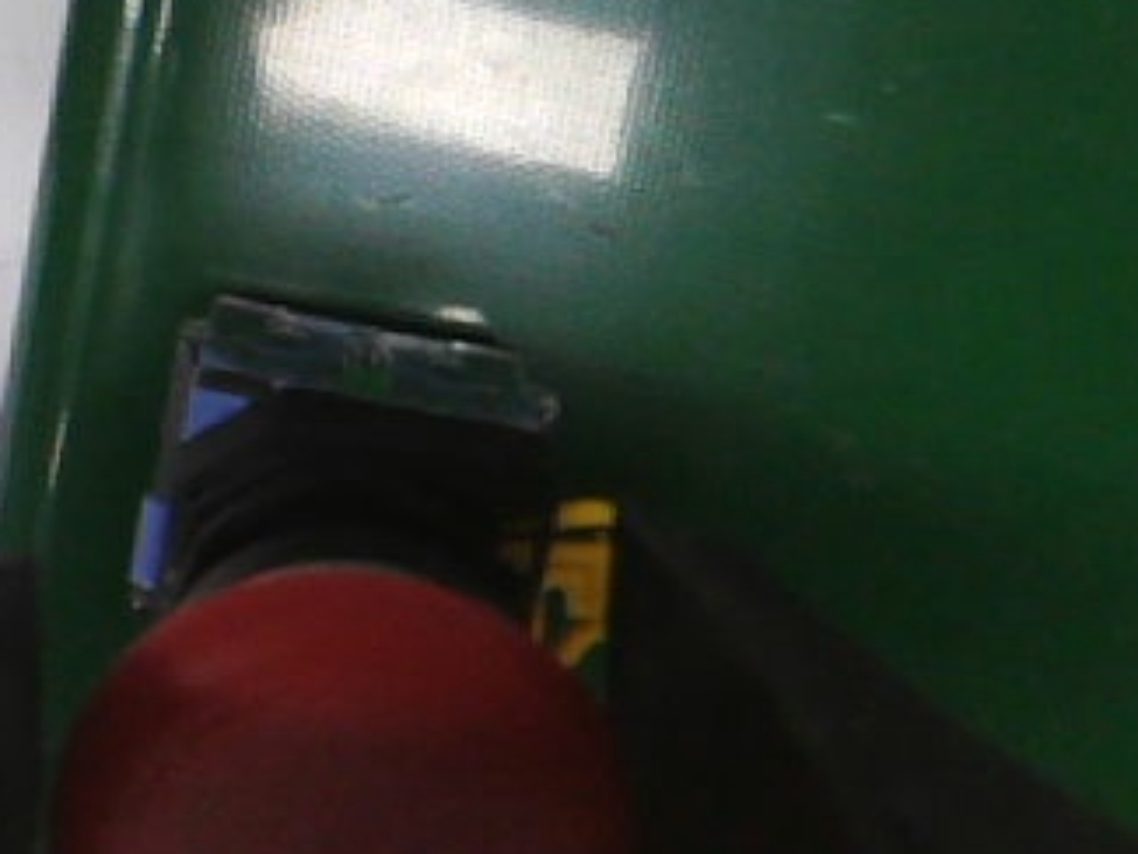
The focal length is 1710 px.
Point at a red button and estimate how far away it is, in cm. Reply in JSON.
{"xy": [351, 845], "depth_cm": 10.7}
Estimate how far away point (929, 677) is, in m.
0.195
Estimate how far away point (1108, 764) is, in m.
0.198
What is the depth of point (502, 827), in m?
0.108
